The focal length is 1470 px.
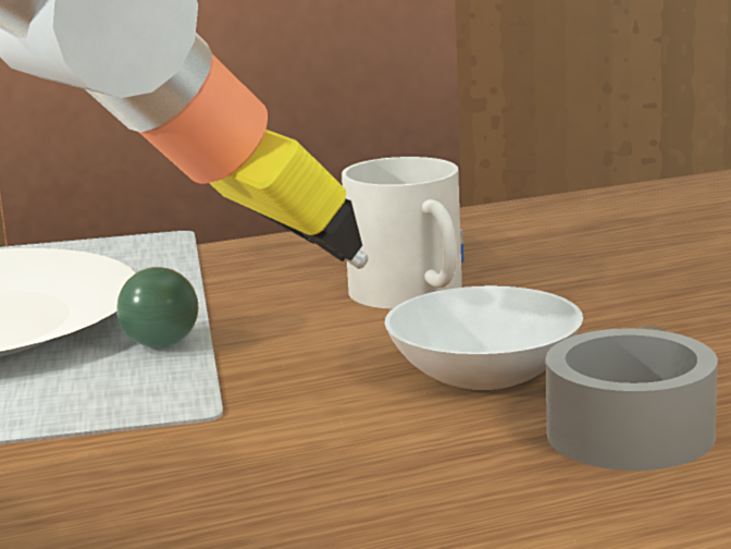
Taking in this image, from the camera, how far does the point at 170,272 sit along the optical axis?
3.352 feet

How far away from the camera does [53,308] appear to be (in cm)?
111.7

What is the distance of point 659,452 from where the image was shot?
0.82 m

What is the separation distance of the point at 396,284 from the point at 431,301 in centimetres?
8.9

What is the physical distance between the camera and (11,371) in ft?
3.31

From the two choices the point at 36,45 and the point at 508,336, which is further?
the point at 508,336

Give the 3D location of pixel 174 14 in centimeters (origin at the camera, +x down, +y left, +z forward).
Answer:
(-14.4, 10.6, 82.1)

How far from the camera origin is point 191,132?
0.87 m

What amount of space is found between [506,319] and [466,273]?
0.541 feet

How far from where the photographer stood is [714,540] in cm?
73.9

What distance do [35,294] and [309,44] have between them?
1.29 meters

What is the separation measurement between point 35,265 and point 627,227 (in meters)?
0.50

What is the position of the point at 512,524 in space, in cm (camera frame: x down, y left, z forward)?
(13.0, -7.7, 76.7)

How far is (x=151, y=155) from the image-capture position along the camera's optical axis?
2344 millimetres

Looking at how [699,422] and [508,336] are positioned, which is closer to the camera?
[699,422]

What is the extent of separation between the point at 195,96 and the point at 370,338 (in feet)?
0.84

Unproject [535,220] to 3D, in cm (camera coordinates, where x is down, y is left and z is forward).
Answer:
(-4.8, -15.1, 130.0)

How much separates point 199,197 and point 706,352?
1.61 meters

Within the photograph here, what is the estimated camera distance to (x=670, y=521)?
0.76 metres

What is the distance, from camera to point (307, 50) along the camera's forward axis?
237.8 cm
